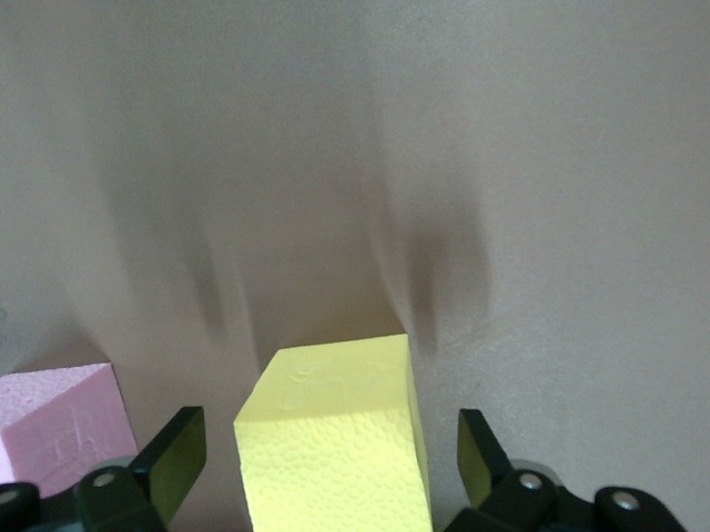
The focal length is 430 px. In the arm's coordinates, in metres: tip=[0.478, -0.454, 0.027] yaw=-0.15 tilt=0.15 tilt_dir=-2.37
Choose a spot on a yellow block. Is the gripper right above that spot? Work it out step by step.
Yellow block: pixel (333, 438)
Going straight down, the gripper lands at: (331, 433)
Offset right in the image ≈ 0.006 m
Offset up in the image ≈ 0.017 m
Image right, in the arm's axes = (cos(yaw), sin(yaw)) = (cos(-0.15), sin(-0.15)) = (0.989, -0.149)
Image up, in the arm's axes = (-sin(yaw), cos(yaw)) = (0.149, 0.989)
Move = offset right * image right + offset up * image up = 0.006 * (0.989, -0.149) + 0.017 * (0.149, 0.989) = (0.008, 0.016) m
Goal = tip + move = (0.478, -0.454) + (0.008, 0.016) = (0.486, -0.438) m
Distance to move = sqrt(0.008^2 + 0.016^2) = 0.018 m
Lined up (within 0.02 m)? 0.018 < 0.02, so yes
